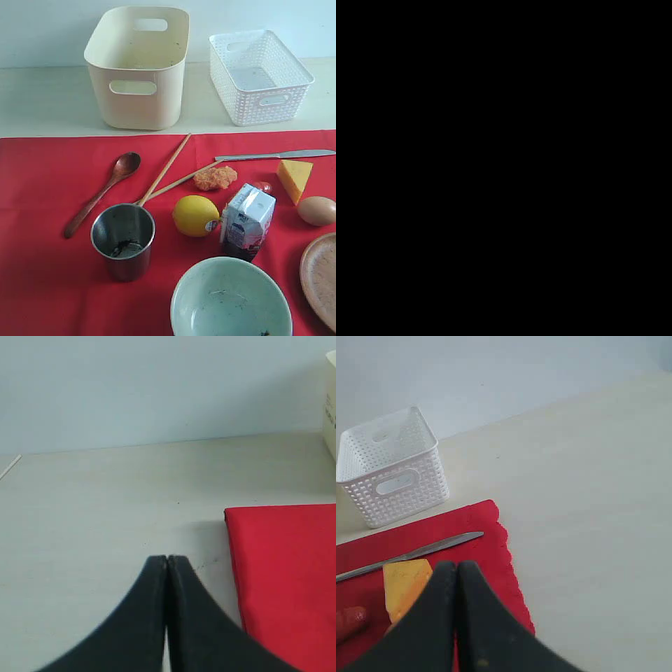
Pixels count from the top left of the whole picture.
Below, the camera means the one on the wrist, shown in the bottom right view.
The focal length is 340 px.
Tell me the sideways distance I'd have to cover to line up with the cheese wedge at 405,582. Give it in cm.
left 4.7 centimeters
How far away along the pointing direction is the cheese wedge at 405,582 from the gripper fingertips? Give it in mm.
about 186 millimeters
